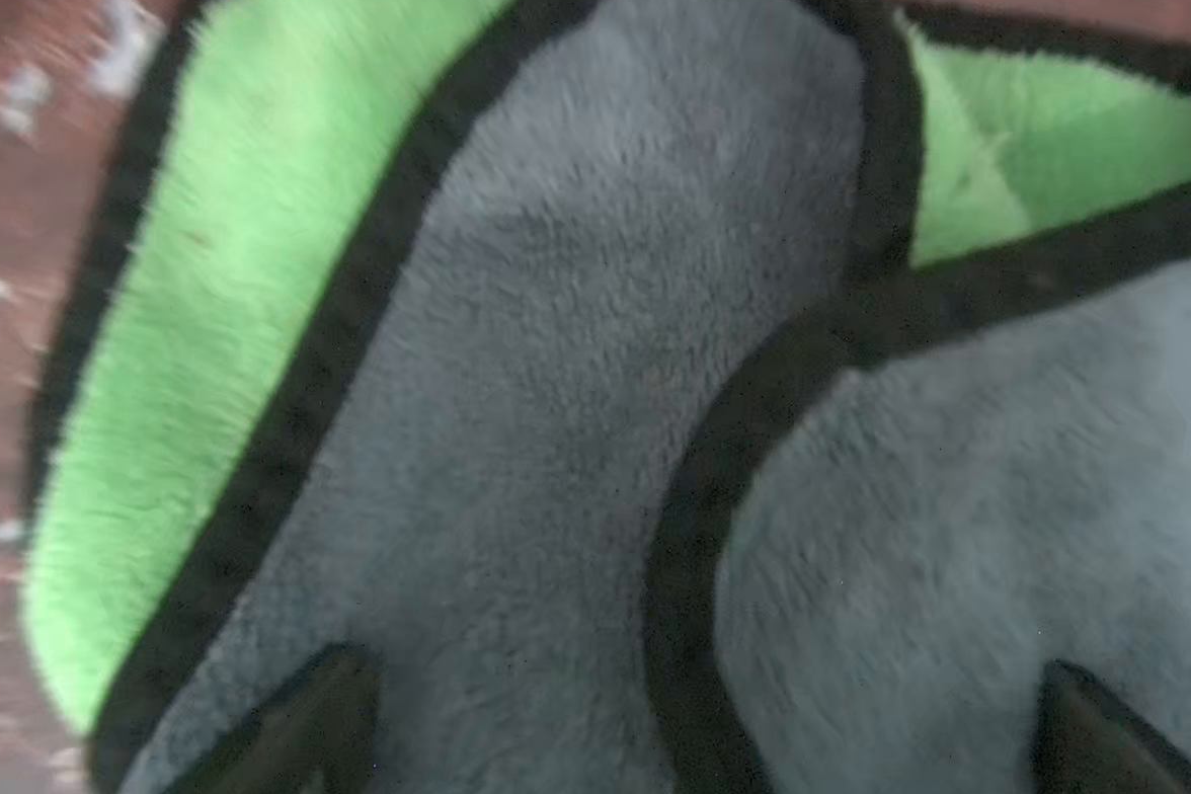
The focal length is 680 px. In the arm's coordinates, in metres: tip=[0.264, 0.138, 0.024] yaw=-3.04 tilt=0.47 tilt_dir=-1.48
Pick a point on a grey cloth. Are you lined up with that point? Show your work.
Grey cloth: pixel (1162, 560)
Spot straight below the gripper: (699, 644)
Error right in the picture: about 0.061 m
Error up in the picture: about 0.020 m
Picture right, in the arm's axes = (cos(yaw), sin(yaw)) = (cos(-3.04), sin(-3.04)) = (-0.995, -0.101)
Picture up, in the arm's axes = (-sin(yaw), cos(yaw)) = (0.101, -0.995)
Move = error right * picture right + error up * picture up = 0.061 * (-0.995, -0.101) + 0.020 * (0.101, -0.995) = (-0.059, -0.026) m
New position = tip + move = (0.264, 0.138) + (-0.059, -0.026) = (0.205, 0.112) m
Distance to move = sqrt((-0.059)^2 + (-0.026)^2) = 0.064 m
Lined up (within 0.02 m)? 0.064 >= 0.02, so no
